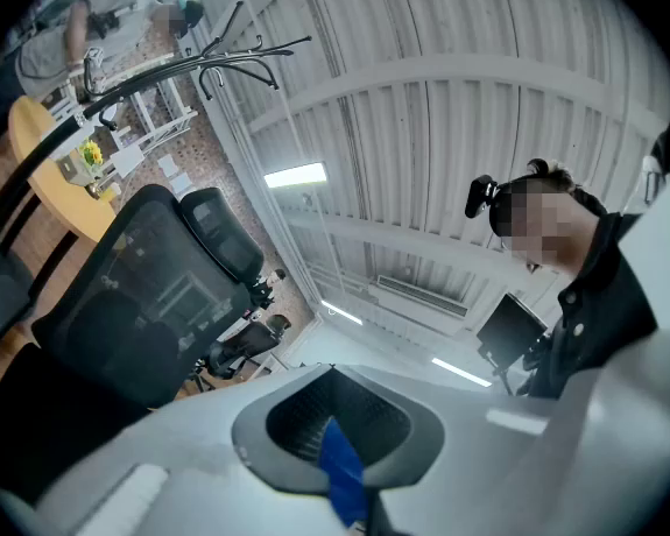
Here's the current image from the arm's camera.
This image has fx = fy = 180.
Query: What depth does the camera see pixel x=326, y=203 at (m)?
Result: 2.56
Query: How distant is pixel x=223, y=126 from pixel x=325, y=333 (m)?
Result: 4.59
Query: How far is pixel x=388, y=288 to pixel x=326, y=203 (m)?
Result: 1.59
Query: Judging from the image, how far is pixel x=435, y=350 from pixel x=345, y=202 (m)?
Result: 3.14
Query: Depth of pixel x=388, y=288 minus depth of pixel x=178, y=310 (m)?
Result: 2.24
